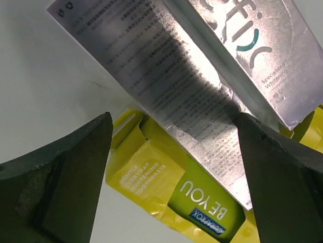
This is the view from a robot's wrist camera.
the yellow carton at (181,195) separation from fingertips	2.3 inches
